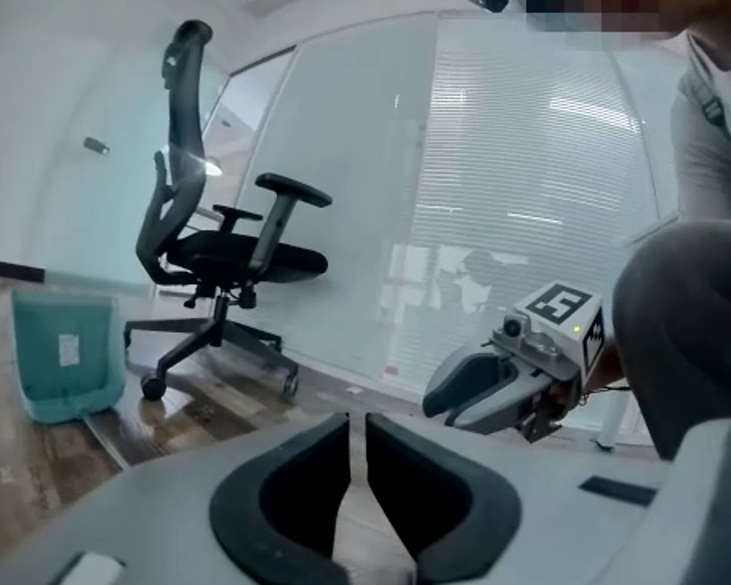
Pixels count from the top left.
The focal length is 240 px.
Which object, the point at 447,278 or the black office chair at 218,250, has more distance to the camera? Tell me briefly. I think the point at 447,278.
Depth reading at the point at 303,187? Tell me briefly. That's 66.0 centimetres.
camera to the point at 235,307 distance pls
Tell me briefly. Its depth is about 128.1 centimetres.
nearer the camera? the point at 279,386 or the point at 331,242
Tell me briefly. The point at 279,386 is in front.
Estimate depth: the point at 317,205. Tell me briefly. About 77.3 centimetres.
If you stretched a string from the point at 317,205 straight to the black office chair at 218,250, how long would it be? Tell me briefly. Somewhere around 35.3 centimetres.
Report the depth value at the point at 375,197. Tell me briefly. That's 108.2 centimetres.
